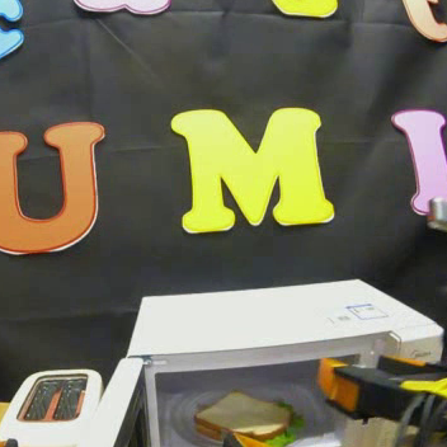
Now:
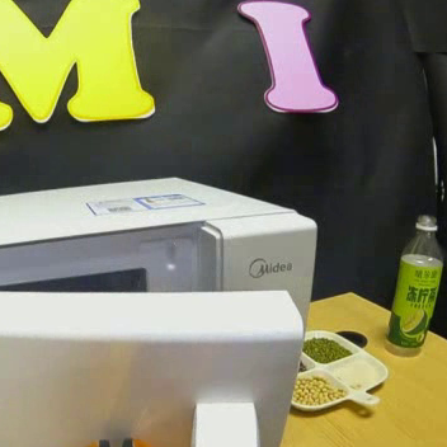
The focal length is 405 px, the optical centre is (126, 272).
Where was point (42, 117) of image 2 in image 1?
[255, 221]
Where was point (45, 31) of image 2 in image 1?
[253, 146]
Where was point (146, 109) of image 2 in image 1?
[328, 215]
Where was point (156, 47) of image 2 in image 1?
[334, 160]
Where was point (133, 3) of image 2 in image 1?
[316, 120]
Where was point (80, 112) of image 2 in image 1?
[282, 217]
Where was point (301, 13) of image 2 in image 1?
[439, 119]
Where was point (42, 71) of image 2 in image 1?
[254, 182]
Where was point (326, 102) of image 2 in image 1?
out of view
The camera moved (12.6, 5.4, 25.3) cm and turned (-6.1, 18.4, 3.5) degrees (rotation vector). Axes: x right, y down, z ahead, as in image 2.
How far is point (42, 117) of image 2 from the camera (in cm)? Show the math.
In image 1: (255, 221)
Lens distortion: too large to triangulate
Estimated depth ≈ 59.0 cm
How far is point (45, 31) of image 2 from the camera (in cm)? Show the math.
In image 1: (253, 146)
Lens distortion: too large to triangulate
Estimated depth ≈ 55.5 cm
